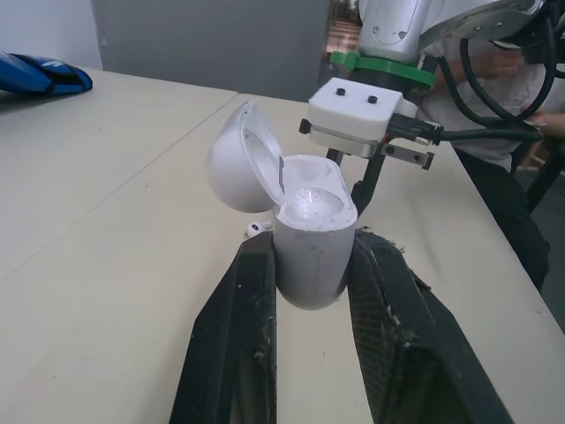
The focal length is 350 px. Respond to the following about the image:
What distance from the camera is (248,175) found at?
79 millimetres

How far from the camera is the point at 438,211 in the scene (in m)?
0.369

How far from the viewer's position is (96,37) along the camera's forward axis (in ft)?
2.542

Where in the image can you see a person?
(508, 107)

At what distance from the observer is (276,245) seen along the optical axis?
3.25 inches

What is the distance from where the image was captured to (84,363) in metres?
0.192

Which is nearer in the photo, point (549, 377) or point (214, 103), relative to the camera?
point (549, 377)

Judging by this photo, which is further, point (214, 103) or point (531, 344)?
point (214, 103)

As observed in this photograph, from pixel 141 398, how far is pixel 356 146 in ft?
0.589

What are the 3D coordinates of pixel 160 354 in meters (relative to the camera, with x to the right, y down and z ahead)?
(-0.072, 0.083, 0.201)

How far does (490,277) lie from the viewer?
290 mm

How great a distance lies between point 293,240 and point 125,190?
0.305 meters

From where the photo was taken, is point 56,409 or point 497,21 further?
point 497,21

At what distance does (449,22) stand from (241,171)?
226 millimetres

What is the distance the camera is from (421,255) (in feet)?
1.000

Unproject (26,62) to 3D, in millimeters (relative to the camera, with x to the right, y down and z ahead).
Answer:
(-363, -211, 489)

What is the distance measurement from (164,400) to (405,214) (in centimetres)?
27.4

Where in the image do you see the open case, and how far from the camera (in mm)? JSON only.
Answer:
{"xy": [309, 234], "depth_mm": 76}

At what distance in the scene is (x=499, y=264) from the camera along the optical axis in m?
0.306
